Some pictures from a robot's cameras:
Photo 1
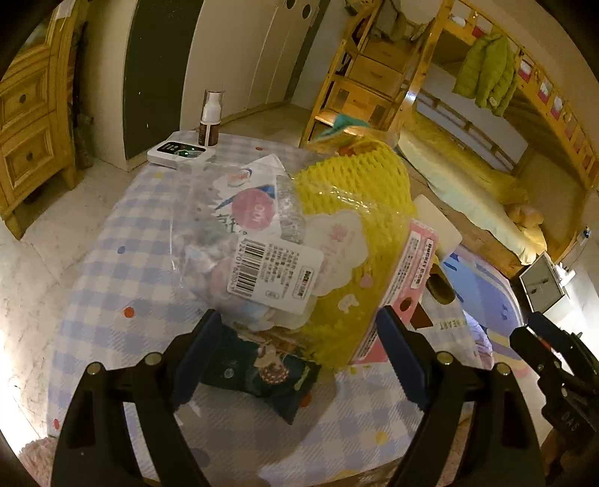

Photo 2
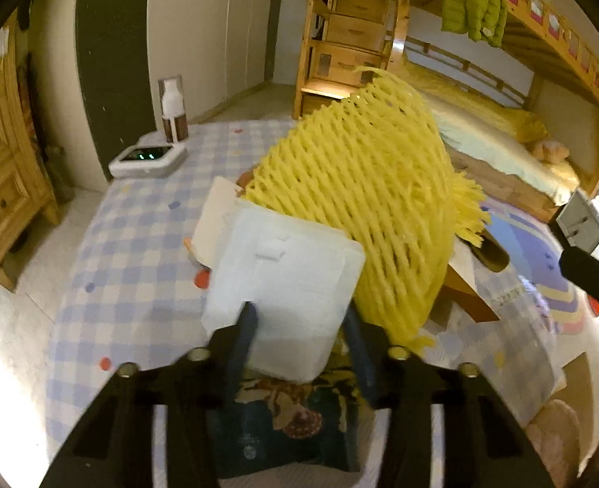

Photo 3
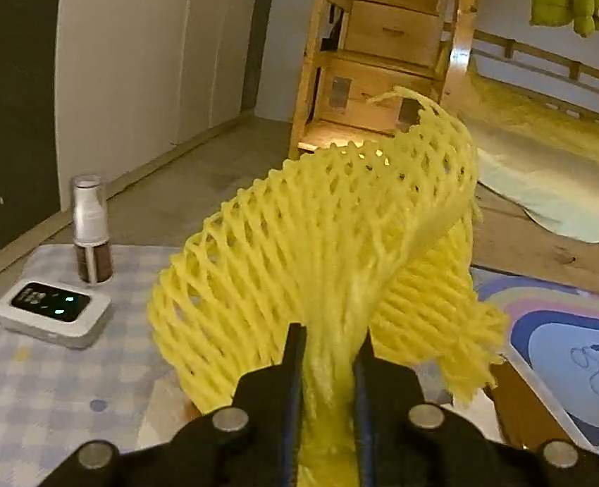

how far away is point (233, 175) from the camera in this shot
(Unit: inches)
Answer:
71.2 in.
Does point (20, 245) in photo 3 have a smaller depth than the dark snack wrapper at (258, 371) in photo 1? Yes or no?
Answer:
No.
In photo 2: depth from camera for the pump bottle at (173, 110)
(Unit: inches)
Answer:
9.9 in.
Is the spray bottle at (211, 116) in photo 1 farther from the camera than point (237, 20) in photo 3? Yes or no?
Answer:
No.
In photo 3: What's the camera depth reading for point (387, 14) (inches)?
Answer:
67.7 in.
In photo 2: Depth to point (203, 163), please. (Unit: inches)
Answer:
10.0 in.
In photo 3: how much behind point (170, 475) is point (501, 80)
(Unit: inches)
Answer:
88.5 in.
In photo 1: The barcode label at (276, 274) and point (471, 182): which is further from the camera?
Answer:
Point (471, 182).
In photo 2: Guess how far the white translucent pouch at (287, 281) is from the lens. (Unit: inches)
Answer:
3.8 in.
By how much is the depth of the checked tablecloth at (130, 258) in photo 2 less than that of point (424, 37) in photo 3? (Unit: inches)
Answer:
61.7 in.
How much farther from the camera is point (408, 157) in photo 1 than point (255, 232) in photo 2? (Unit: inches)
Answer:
39.8 in.
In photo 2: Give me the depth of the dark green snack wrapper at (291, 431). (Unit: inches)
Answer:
3.4 in.
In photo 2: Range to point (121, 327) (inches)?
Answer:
4.8 in.
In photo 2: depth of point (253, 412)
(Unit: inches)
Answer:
3.5 in.
